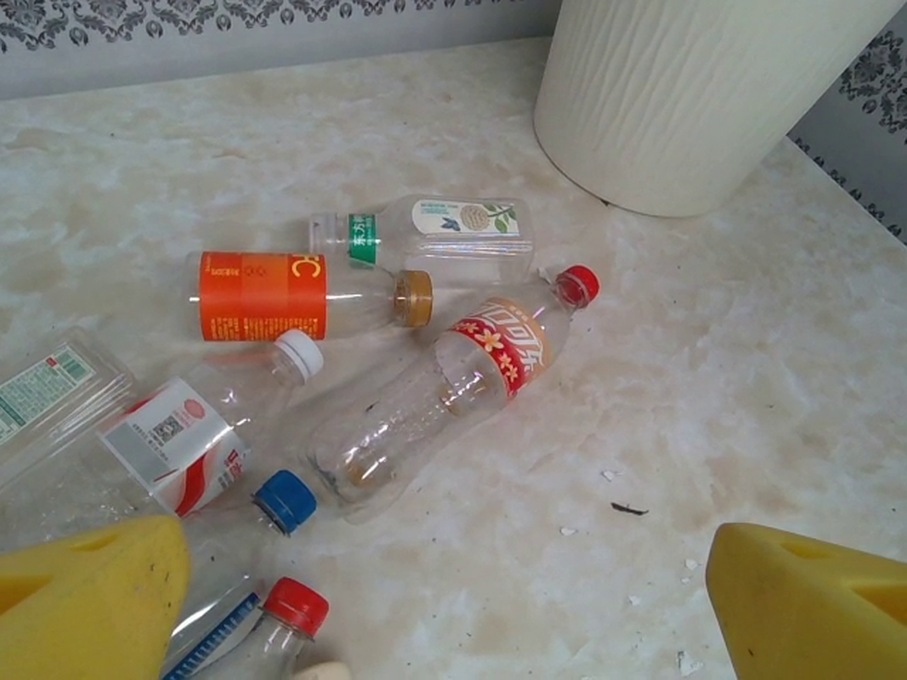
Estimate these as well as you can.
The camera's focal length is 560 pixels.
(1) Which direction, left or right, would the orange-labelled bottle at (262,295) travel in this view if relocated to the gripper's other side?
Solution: Right.
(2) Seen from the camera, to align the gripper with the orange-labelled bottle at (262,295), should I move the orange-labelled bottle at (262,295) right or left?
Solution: Right.
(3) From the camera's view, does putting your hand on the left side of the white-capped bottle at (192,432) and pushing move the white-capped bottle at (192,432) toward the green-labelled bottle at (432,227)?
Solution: Yes.
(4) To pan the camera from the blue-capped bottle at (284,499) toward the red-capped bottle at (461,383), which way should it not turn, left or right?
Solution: Left.
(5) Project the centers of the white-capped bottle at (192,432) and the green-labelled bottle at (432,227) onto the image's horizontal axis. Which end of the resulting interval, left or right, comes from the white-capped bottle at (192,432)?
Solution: Left.
